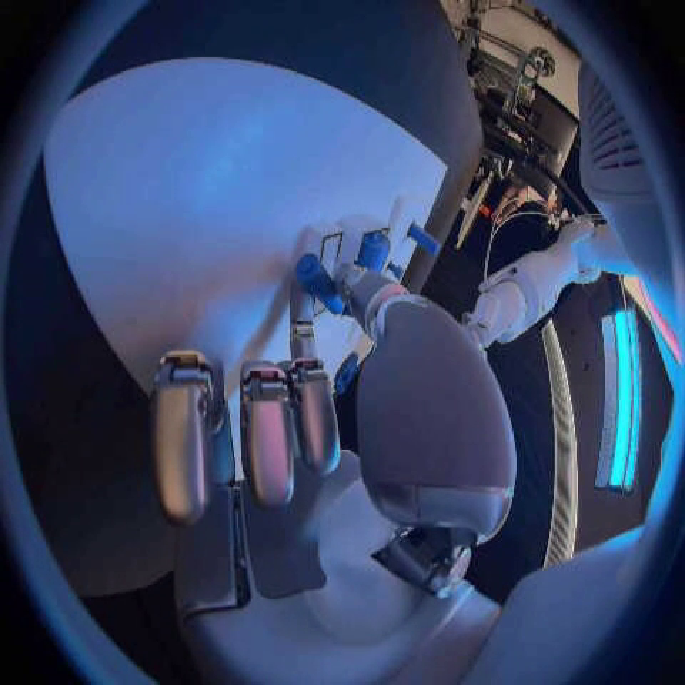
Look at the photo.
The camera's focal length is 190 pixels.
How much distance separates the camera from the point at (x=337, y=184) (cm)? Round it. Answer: 11 cm from the camera.
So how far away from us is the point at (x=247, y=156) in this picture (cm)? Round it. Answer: Looks like 6 cm.
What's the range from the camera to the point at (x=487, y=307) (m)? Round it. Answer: About 0.30 m from the camera.
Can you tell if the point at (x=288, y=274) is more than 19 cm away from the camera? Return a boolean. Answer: False
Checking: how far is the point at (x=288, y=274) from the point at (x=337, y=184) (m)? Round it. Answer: ~0.06 m
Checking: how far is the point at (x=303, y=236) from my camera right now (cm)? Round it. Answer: It's 11 cm away.
